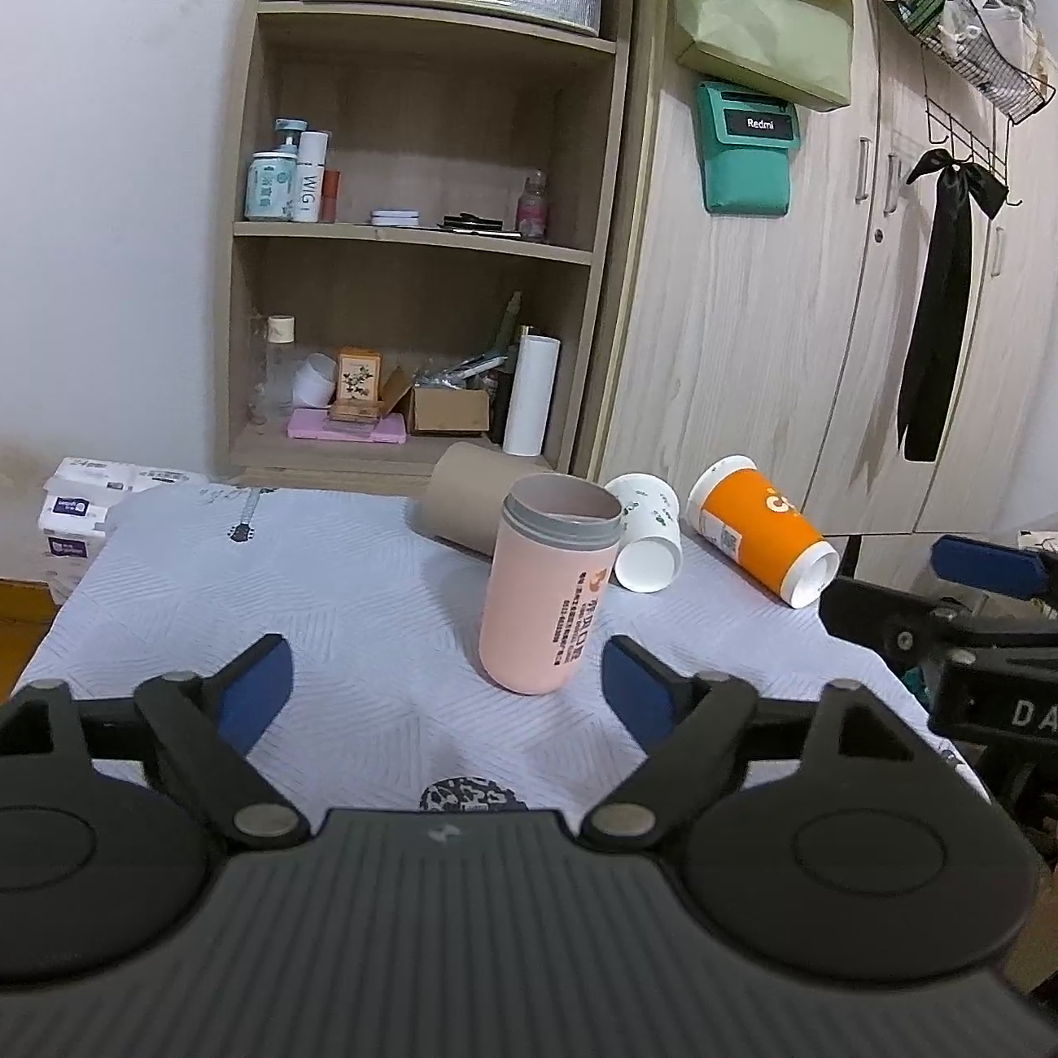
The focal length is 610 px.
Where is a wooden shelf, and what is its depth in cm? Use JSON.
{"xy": [417, 238], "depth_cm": 70.1}
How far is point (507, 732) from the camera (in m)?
0.301
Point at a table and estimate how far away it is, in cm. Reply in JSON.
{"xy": [312, 618], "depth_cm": 37.0}
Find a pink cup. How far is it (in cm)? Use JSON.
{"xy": [547, 589], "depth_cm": 28.7}
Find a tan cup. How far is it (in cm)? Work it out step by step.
Location: (470, 505)
Endpoints: (461, 545), (498, 450)
Apparent span = √((498 − 461)² + (545 − 450)²) = 102 px
Real span ≈ 7.5 cm
Distance from the camera = focal length × real span / apparent span = 610 × 7.5 / 102 = 44.9 cm
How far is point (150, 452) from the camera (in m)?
1.124
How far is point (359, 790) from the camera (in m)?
0.255
